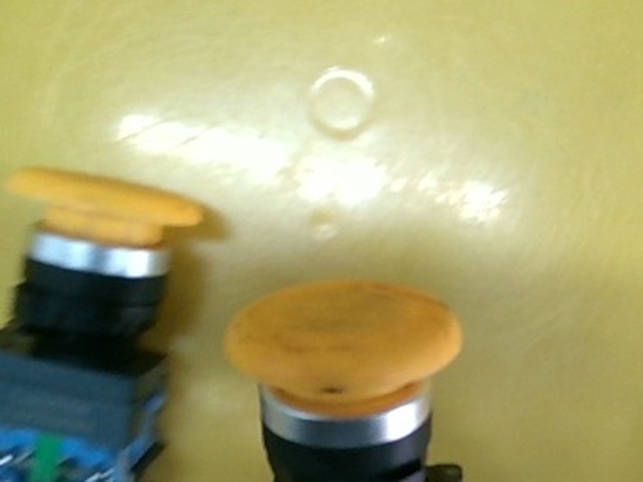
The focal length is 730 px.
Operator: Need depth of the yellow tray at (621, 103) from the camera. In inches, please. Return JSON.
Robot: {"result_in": 7.1}
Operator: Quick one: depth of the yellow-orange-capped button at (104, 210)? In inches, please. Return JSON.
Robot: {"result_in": 6.0}
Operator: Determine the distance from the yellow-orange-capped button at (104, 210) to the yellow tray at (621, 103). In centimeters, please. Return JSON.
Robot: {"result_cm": 12.3}
